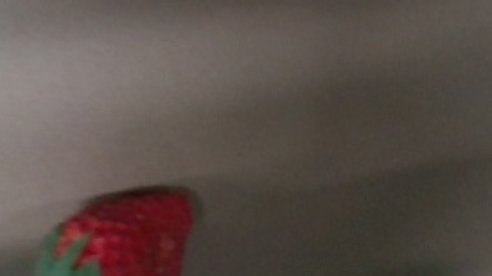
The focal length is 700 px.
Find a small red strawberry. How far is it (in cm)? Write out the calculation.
Location: (108, 271)
Edges: (44, 243), (180, 275)
Apparent size = sqrt((180 - 44)^2 + (275 - 243)^2) = 140 px
Actual size: about 3.2 cm
Distance = focal length * actual size / apparent size = 700 * 3.2 / 140 = 16.0 cm
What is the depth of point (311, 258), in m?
0.178
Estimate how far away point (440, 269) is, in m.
0.181
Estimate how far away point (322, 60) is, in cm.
16.0
